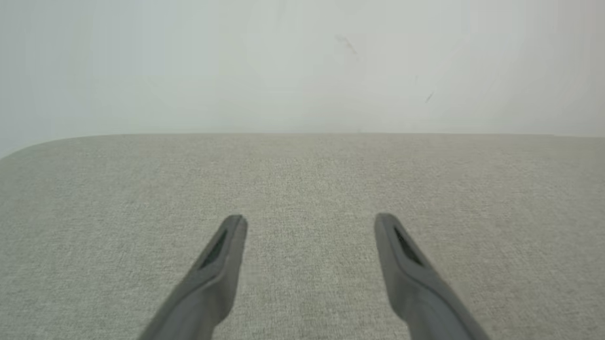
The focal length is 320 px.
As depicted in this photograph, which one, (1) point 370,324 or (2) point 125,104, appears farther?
(2) point 125,104

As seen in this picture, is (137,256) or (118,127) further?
(118,127)

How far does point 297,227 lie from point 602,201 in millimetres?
284

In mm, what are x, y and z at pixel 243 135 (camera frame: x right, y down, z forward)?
(-72, -43, 402)

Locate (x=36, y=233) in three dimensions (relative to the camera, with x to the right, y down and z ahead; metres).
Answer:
(-0.200, 0.047, 0.232)

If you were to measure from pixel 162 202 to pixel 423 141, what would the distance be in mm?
303

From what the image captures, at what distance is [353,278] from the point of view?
0.648ft

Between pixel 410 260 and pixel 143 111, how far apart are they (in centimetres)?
58.1

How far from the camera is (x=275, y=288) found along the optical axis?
18.9cm

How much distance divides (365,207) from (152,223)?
16.6 cm

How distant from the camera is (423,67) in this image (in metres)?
0.572

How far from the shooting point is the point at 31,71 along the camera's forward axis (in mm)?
513

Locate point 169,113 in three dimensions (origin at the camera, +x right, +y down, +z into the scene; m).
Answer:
(-0.230, -0.098, 0.568)

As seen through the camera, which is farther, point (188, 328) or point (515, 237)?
point (515, 237)

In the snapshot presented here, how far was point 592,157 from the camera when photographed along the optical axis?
1.228 ft

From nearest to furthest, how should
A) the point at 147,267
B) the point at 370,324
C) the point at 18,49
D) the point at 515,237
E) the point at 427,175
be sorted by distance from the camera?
the point at 370,324 < the point at 147,267 < the point at 515,237 < the point at 427,175 < the point at 18,49

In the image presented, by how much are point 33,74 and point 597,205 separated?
762 millimetres

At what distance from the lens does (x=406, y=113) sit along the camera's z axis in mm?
611

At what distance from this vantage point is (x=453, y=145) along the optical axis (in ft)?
1.267

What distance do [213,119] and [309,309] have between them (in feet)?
1.530

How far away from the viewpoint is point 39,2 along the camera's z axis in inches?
18.58

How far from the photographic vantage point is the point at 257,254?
8.36 inches

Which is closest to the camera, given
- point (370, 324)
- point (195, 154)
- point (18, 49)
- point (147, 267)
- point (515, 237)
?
point (370, 324)
